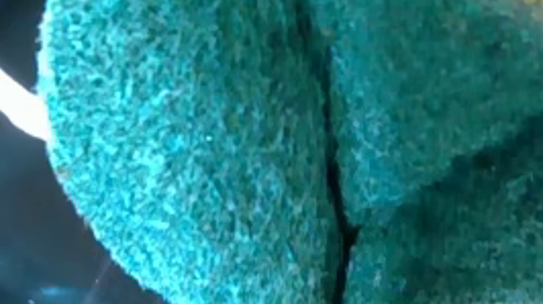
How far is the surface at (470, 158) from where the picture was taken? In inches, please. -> Estimated at 2.8 inches.
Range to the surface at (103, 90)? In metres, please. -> About 0.073 metres.
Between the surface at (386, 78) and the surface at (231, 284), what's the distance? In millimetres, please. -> I get 29 millimetres.
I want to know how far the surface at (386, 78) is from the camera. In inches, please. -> I'd say 2.7 inches.
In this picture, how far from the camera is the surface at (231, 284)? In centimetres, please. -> Estimated at 7.6 centimetres.
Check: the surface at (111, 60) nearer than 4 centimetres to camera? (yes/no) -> No.
